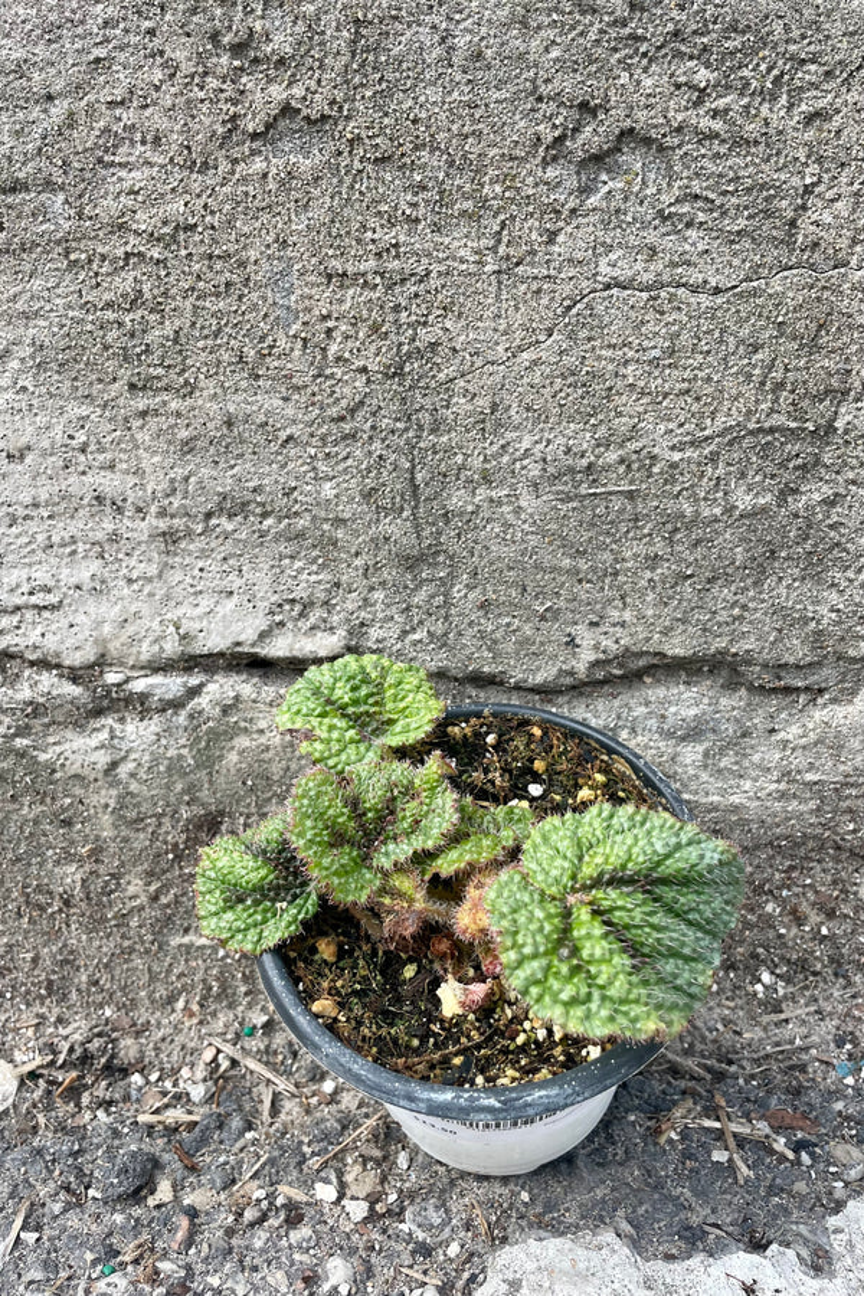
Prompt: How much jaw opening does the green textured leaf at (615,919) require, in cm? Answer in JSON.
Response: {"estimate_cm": 6}

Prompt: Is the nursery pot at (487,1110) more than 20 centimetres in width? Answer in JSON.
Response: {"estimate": false}

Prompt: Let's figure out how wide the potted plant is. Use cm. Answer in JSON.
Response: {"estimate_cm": 12}

